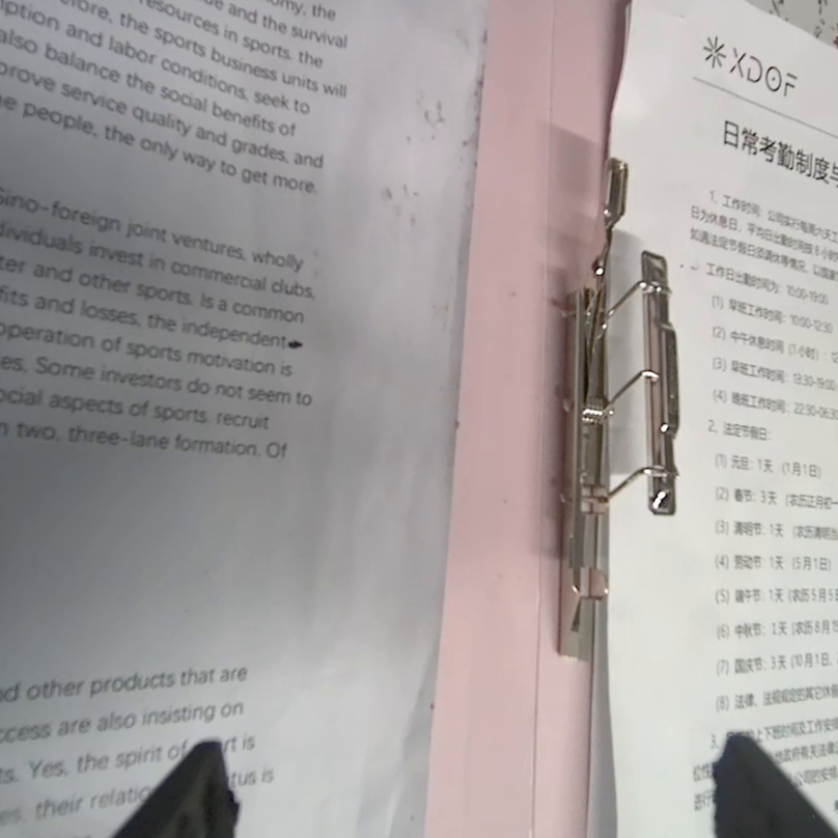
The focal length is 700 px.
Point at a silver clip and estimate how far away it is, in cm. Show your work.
Pixel: (590, 401)
Edge pixels: (565, 408), (677, 412)
Apparent span = √((677 - 565)² + (412 - 408)²) = 112 px
Physical span ≈ 3.1 cm
Distance = focal length × physical span / apparent span = 700 × 3.1 / 112 = 19.4 cm
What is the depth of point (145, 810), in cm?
7.9
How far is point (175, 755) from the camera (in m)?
0.135
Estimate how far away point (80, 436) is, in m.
0.132
